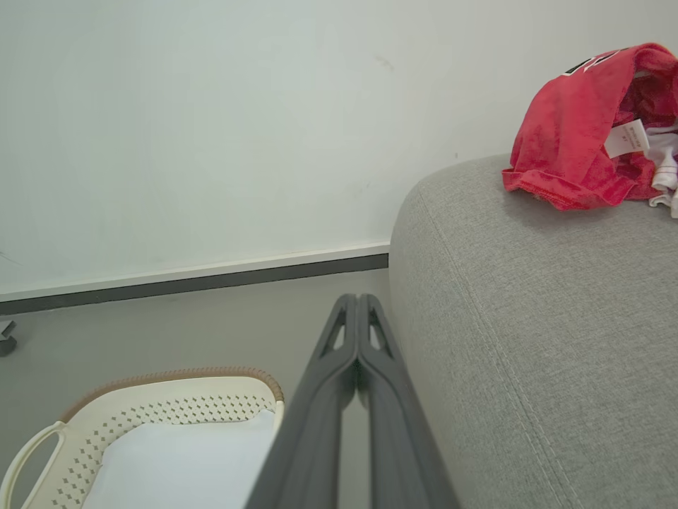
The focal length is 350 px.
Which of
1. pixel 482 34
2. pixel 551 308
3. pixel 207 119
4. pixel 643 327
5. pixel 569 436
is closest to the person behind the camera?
pixel 569 436

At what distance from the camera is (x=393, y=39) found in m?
0.583

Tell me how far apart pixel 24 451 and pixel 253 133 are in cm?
57.2

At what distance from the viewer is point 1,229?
77.3cm

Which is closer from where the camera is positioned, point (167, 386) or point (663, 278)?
point (663, 278)

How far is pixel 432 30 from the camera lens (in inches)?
22.59

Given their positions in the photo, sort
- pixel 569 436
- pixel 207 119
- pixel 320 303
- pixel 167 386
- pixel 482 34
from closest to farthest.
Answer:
pixel 569 436 → pixel 167 386 → pixel 482 34 → pixel 207 119 → pixel 320 303

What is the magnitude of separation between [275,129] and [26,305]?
2.615 ft

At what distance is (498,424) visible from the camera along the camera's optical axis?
0.201 meters

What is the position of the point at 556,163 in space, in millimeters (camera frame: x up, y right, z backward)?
(74, 175, -271)

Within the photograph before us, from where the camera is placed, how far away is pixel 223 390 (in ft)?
1.584

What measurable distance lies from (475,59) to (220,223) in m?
0.588

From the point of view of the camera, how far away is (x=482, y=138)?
674mm

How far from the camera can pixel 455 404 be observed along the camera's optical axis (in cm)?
24.3

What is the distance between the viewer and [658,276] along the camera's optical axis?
0.213 m

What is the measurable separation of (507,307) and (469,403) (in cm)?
7.5

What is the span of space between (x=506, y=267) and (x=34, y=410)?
85.9 centimetres

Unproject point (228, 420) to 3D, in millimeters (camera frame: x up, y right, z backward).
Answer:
(-253, -170, -514)

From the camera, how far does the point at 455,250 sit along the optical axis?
31.7 centimetres

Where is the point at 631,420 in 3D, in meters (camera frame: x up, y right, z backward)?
(-0.086, 0.153, -0.160)

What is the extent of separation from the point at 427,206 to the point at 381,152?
12.87 inches

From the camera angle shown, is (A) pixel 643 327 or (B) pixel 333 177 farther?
(B) pixel 333 177

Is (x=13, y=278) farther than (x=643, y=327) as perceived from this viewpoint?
Yes
